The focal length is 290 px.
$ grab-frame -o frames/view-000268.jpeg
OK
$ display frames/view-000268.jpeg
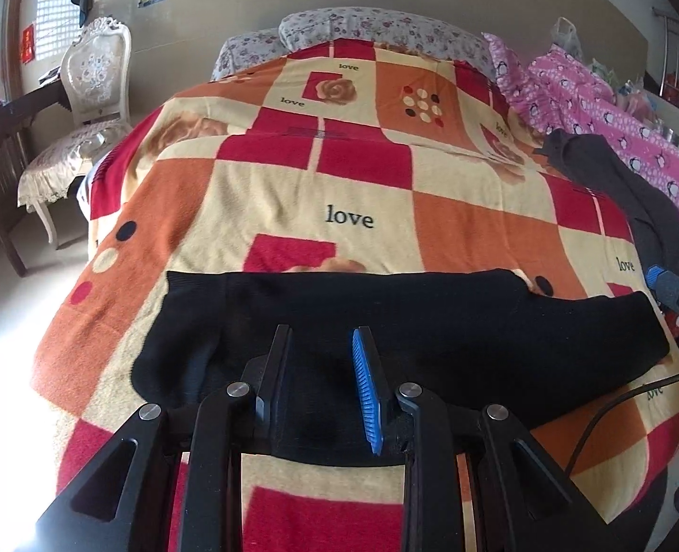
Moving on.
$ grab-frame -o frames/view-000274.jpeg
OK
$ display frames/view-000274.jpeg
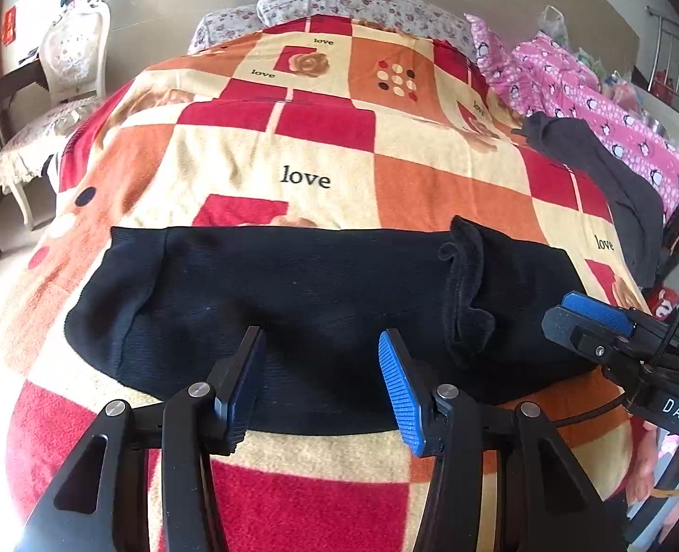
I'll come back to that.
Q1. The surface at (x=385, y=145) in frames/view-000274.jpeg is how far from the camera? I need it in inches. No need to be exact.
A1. 13 inches

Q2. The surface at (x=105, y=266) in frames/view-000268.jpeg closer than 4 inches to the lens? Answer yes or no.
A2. no

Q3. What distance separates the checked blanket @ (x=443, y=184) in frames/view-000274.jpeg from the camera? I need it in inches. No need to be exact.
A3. 13 inches

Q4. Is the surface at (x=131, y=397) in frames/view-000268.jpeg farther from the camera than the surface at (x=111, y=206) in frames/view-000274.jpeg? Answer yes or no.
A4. no

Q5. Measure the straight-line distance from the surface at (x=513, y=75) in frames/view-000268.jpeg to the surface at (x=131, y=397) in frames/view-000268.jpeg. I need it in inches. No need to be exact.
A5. 50 inches

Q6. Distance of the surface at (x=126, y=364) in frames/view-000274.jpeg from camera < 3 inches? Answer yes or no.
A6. no

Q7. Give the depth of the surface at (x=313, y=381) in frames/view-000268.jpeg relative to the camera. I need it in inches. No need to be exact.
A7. 6 inches

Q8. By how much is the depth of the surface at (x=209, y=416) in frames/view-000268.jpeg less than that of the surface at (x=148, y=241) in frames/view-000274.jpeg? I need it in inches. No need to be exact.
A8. 4 inches

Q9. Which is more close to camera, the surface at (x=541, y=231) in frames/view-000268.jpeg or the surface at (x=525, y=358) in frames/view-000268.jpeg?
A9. the surface at (x=525, y=358) in frames/view-000268.jpeg

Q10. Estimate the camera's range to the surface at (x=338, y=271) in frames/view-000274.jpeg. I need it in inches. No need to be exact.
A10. 8 inches

